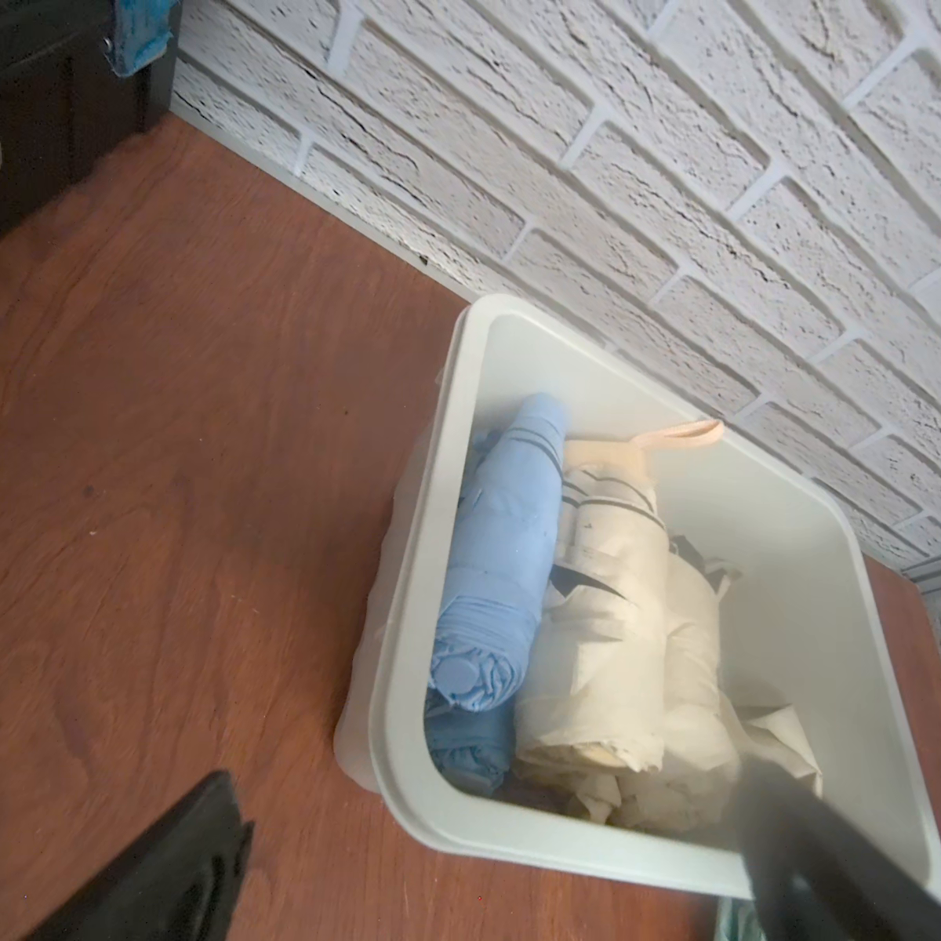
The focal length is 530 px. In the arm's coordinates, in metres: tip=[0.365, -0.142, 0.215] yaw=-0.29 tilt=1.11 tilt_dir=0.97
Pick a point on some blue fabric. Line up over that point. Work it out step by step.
Blue fabric: pixel (502, 550)
Going straight down, the gripper lands at: (380, 799)
Error right in the picture ≈ 0.041 m
Error up in the picture ≈ 0.079 m
Picture right, in the arm's axes = (cos(yaw), sin(yaw)) = (cos(-0.29), sin(-0.29)) = (0.958, -0.286)
Picture up, in the arm's axes = (-sin(yaw), cos(yaw)) = (0.286, 0.958)
Move = error right × picture right + error up × picture up = 0.041 × (0.958, -0.286) + 0.079 × (0.286, 0.958) = (0.062, 0.064) m
Target = tip + move = (0.365, -0.142) + (0.062, 0.064) = (0.427, -0.078) m
Length of the move = √(0.062² + 0.064²) = 0.089 m
Lined up to begin with (within 0.02 m)? 0.089 ≥ 0.02, so no
